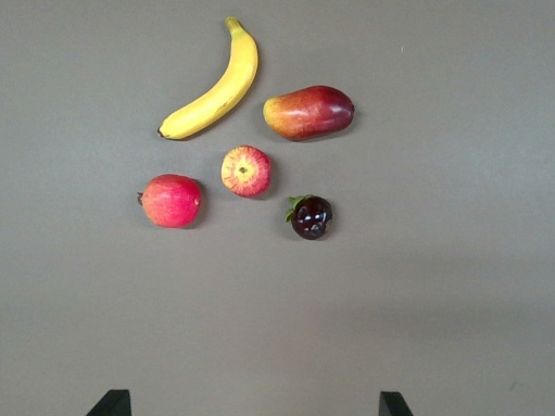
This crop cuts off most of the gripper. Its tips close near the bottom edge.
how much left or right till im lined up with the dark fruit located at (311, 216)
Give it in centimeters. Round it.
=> Right by 5 centimeters
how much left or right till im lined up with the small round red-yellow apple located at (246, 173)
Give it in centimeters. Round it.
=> Left by 4 centimeters
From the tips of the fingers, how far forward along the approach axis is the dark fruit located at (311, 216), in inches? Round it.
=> Approximately 16 inches
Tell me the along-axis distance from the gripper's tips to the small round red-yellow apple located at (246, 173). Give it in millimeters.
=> Approximately 411 millimeters
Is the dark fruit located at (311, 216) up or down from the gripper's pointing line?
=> Up
